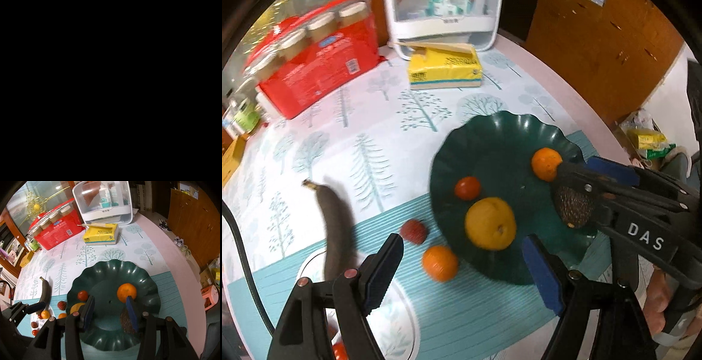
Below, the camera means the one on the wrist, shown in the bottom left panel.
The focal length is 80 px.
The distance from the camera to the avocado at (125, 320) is 135 millimetres.
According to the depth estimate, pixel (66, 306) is 196 millimetres from the camera.
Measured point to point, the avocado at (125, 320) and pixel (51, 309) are 257 millimetres apart.
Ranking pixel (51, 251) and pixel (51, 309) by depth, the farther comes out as pixel (51, 251).
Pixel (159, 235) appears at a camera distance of 301 millimetres.
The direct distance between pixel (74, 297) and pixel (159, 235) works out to 411 millimetres.
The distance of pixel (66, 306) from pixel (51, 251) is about 393 millimetres.
